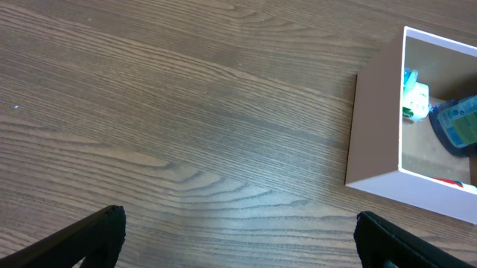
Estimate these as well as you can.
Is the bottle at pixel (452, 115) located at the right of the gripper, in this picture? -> yes
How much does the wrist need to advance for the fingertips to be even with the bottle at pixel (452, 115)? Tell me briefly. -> 9.5 inches ahead.
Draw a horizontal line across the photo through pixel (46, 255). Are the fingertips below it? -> No.
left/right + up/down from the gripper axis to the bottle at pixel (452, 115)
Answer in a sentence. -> Shift 11.7 inches to the right and 2.0 inches down.
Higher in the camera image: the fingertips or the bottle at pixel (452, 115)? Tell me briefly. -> The bottle at pixel (452, 115) is higher in the camera image.
